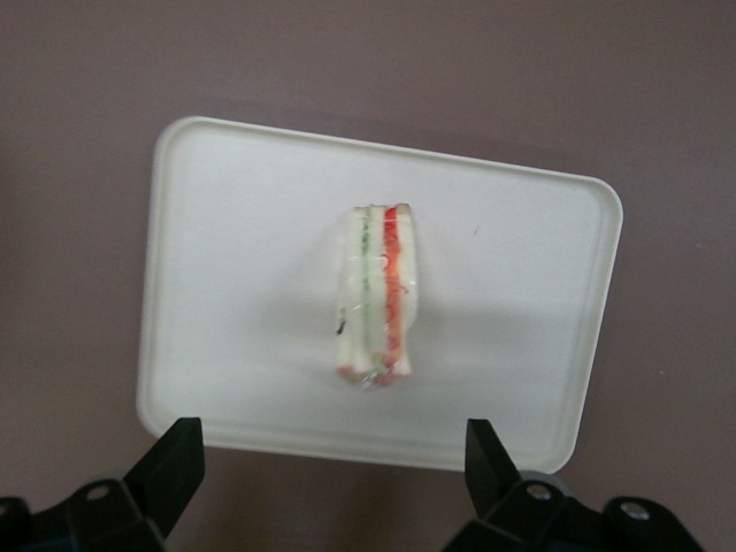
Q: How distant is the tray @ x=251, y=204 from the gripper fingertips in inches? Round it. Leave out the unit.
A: 9
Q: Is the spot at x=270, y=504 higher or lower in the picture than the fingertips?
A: lower
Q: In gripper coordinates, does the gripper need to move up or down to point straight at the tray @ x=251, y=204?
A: up
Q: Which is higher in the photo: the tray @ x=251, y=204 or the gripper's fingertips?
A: the tray @ x=251, y=204
